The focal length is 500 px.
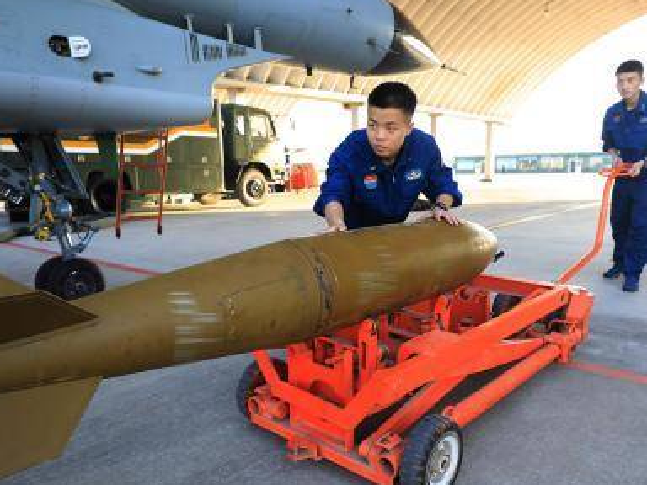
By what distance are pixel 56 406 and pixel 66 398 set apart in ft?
0.11

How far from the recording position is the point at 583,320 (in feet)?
11.0

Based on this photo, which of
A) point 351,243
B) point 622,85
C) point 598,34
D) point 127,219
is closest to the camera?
point 351,243

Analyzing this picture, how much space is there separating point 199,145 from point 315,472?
12656mm

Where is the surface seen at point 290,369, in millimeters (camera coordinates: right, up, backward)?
(-149, -607, -2351)

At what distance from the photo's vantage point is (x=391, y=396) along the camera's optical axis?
197 cm

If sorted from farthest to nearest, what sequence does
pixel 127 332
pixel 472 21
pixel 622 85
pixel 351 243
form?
1. pixel 472 21
2. pixel 622 85
3. pixel 351 243
4. pixel 127 332

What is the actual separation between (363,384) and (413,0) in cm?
2232

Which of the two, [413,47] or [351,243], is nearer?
[351,243]

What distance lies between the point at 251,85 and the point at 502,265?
16533mm

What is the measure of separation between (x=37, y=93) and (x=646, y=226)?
18.2 ft

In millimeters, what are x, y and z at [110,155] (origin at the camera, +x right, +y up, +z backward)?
(-2089, 843, -5108)

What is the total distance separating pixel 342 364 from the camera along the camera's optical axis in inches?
85.4

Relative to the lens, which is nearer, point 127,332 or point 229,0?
point 127,332

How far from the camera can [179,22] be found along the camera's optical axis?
473 centimetres

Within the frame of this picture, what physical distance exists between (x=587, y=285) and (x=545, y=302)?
9.44ft

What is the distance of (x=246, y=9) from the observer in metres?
4.98

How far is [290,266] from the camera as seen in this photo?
1.93 m

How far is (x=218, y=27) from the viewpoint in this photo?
195 inches

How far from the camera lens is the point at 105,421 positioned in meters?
2.64

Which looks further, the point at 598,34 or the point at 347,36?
the point at 598,34

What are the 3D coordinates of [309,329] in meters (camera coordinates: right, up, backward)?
(-0.05, -0.34, -1.95)

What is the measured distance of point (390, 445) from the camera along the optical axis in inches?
73.2
